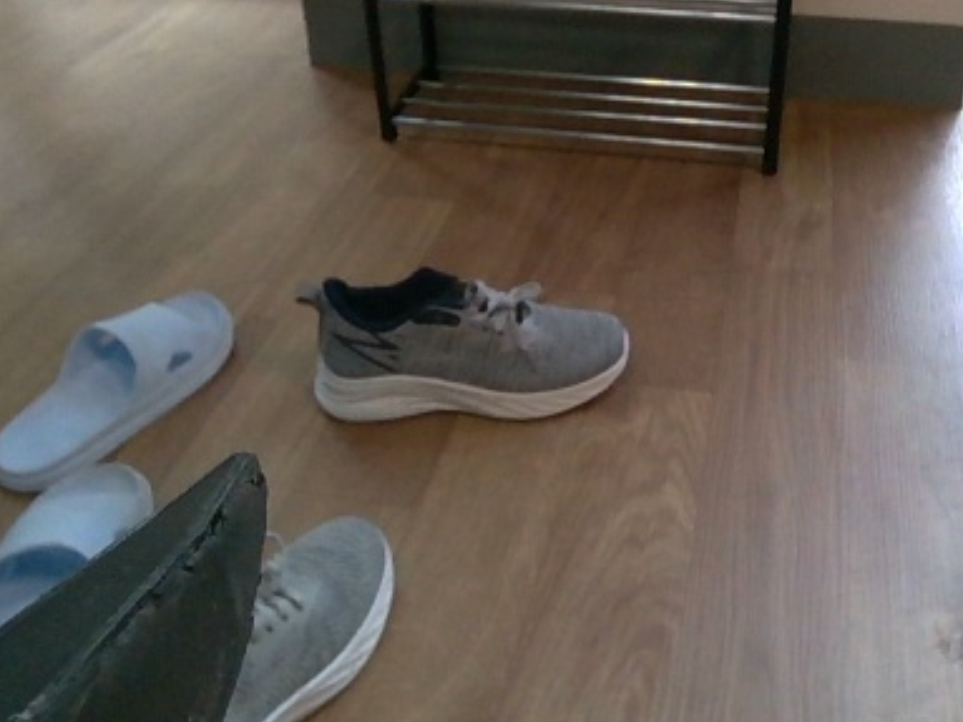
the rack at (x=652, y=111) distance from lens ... 1.374 m.
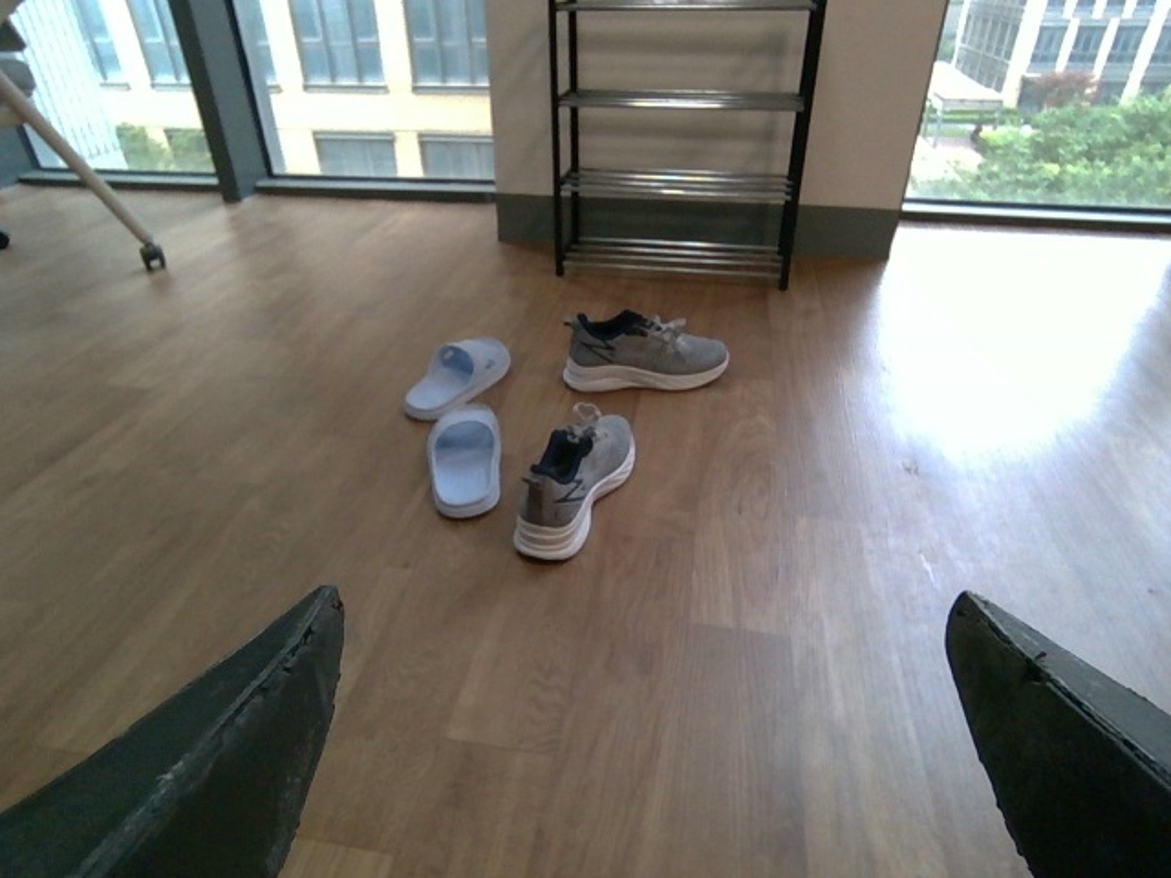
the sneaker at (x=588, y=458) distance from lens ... 0.890 m.
